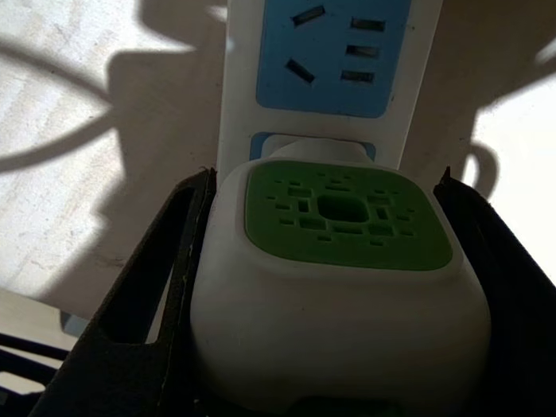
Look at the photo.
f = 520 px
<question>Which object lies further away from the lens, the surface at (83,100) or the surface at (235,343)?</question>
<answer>the surface at (83,100)</answer>
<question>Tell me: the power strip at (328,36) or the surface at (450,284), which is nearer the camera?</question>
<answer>the surface at (450,284)</answer>
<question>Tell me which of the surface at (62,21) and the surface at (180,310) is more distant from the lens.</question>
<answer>the surface at (62,21)</answer>
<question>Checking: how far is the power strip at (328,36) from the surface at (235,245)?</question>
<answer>5.8 cm</answer>
